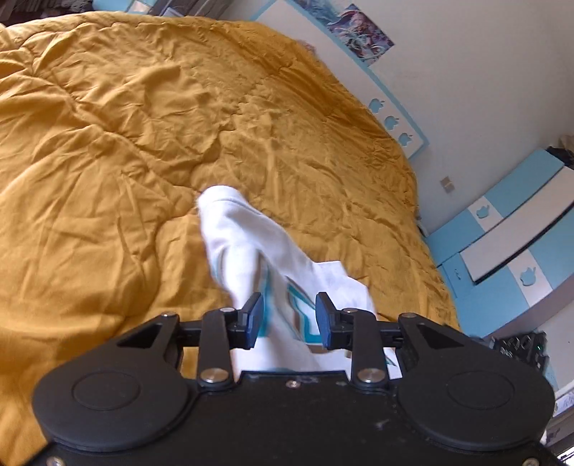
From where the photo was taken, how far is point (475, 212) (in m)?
2.000

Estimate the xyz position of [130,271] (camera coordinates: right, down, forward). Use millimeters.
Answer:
(-120, 28, 166)

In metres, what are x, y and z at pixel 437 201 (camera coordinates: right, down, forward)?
(1.266, -0.269, 2.143)

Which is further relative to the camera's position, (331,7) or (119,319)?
(331,7)

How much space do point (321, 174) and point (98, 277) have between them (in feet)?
1.756

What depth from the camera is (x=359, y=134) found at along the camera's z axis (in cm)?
146.6

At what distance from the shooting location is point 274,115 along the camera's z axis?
2.284 ft

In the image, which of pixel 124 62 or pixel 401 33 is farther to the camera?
pixel 401 33

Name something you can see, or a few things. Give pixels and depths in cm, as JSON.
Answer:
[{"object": "white garment", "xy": [250, 251], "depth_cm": 22.6}, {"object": "yellow quilt", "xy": [143, 151], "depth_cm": 25.1}]

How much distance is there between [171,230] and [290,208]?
22.9cm

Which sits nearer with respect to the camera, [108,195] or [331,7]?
[108,195]

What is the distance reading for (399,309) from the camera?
1.667 feet

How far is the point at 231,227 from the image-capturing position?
0.244 meters

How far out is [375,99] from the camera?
1640 millimetres

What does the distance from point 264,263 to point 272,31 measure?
1472mm

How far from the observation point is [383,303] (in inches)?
18.29

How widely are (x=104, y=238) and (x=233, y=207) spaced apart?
0.130m

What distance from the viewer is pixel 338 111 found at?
4.540 ft
